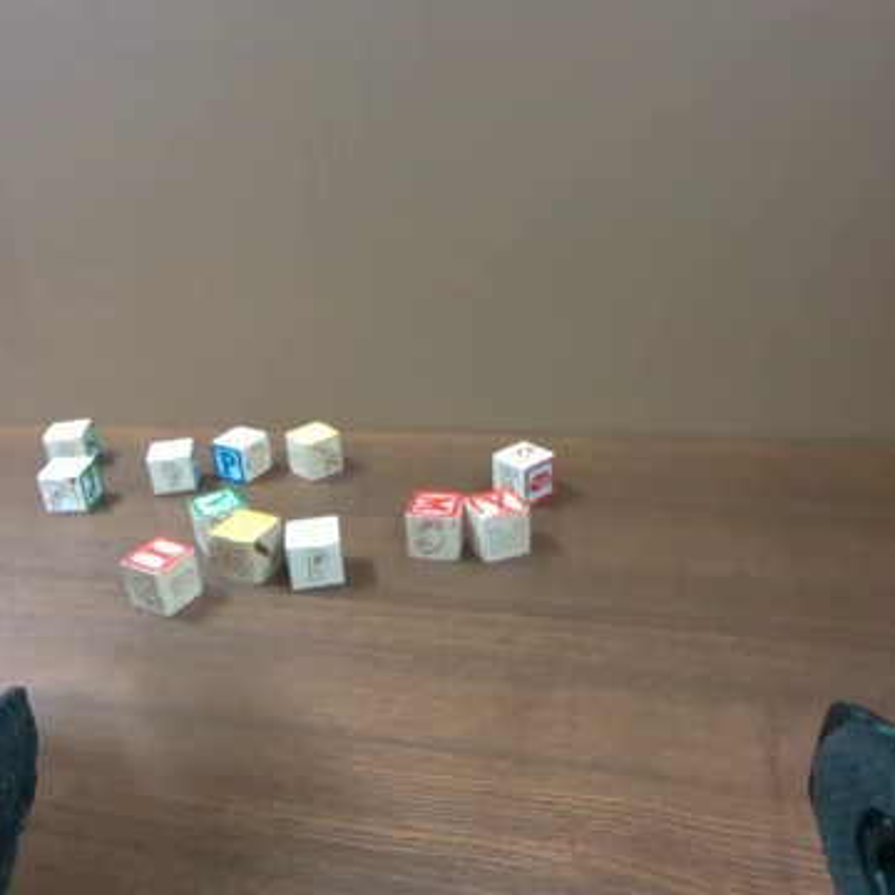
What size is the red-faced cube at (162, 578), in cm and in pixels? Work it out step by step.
Actual size ~ 4.1 cm
Opposite edges: (153, 541), (171, 613)
Size in pixels = sqrt((171 - 153)**2 + (613 - 541)**2) = 74 px
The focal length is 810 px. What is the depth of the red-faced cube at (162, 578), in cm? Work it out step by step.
Distance = focal length * actual size / size in pixels = 810 * 4.1 / 74 = 44.9 cm
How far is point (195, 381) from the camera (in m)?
0.683
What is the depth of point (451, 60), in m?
0.536
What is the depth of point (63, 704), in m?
0.383
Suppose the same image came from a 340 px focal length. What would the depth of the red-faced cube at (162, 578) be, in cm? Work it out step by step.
Distance = focal length * actual size / size in pixels = 340 * 4.1 / 74 = 18.8 cm
